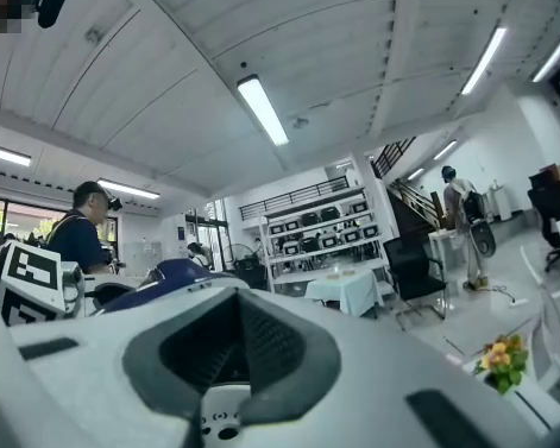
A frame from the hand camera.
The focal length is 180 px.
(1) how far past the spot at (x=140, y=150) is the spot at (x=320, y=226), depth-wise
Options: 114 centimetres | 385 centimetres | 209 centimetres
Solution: 114 centimetres
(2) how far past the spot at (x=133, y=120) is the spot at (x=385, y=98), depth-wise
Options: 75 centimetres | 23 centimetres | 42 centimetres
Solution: 75 centimetres
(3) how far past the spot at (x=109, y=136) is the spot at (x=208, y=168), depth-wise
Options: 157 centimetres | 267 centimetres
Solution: 157 centimetres
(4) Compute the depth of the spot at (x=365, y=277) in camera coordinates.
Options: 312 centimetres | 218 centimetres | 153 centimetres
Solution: 218 centimetres
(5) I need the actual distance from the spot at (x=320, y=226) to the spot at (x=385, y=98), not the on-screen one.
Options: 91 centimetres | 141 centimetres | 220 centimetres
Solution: 220 centimetres
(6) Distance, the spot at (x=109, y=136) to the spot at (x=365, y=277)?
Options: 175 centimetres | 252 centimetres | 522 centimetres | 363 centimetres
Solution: 363 centimetres
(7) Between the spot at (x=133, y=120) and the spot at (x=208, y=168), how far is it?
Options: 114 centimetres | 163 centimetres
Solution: 163 centimetres
